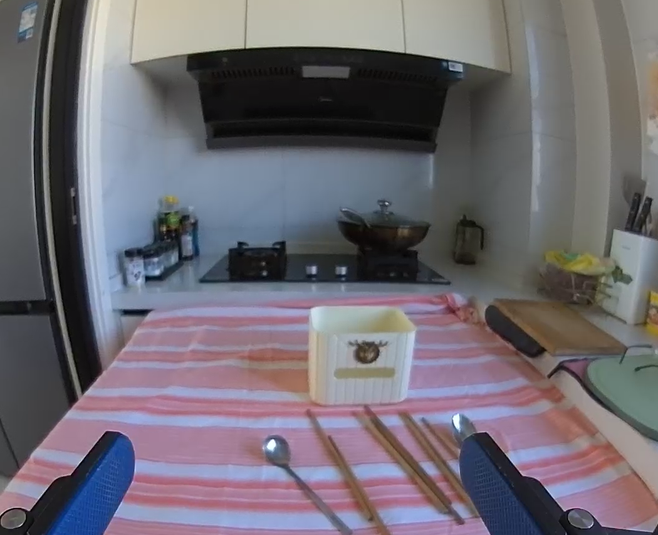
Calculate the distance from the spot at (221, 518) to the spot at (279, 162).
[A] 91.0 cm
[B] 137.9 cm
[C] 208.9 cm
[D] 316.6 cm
B
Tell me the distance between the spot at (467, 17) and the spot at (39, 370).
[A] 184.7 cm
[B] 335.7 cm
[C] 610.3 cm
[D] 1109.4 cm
A
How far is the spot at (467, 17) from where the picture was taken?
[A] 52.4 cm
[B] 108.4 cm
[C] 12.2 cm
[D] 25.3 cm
B
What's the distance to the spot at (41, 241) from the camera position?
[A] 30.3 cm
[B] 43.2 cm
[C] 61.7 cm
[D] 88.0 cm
D
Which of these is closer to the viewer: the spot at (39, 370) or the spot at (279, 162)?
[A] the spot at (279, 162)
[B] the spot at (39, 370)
B
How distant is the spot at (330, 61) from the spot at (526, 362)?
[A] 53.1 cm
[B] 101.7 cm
B
